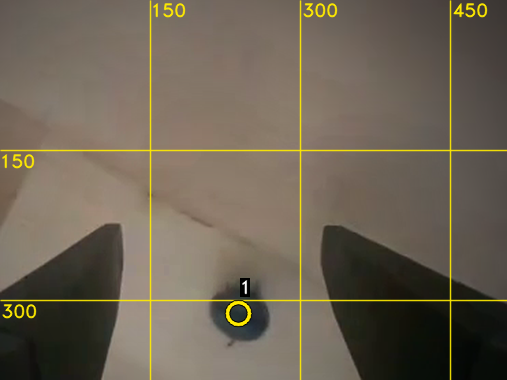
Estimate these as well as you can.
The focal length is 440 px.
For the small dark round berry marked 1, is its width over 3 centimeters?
No.
